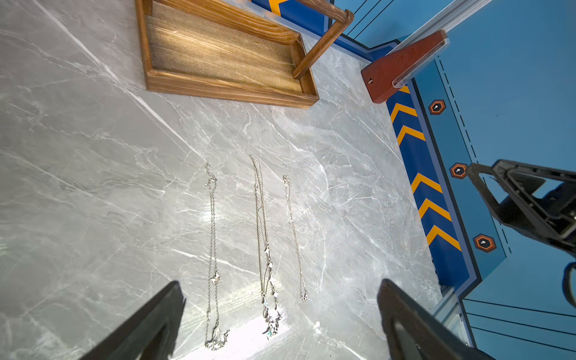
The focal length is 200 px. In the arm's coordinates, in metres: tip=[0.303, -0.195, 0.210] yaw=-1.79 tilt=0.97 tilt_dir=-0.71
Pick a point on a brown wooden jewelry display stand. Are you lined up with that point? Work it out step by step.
Brown wooden jewelry display stand: pixel (219, 53)
Where the gripper would land if it went straight down: (192, 268)
Error right in the image ≈ -0.002 m
Error up in the image ≈ 0.321 m
Image right, in the arm's axes = (cos(yaw), sin(yaw)) = (cos(-1.79), sin(-1.79)) = (-0.217, -0.976)
Image up, in the arm's axes = (-sin(yaw), cos(yaw)) = (0.976, -0.217)
Move = error right × image right + error up × image up = -0.002 × (-0.217, -0.976) + 0.321 × (0.976, -0.217) = (0.314, -0.068) m
Target = tip + move = (0.303, -0.195) + (0.314, -0.068) = (0.617, -0.263) m
Distance to move = √(0.314² + (-0.068)²) = 0.321 m
Lined up (within 0.02 m)? 0.321 ≥ 0.02, so no
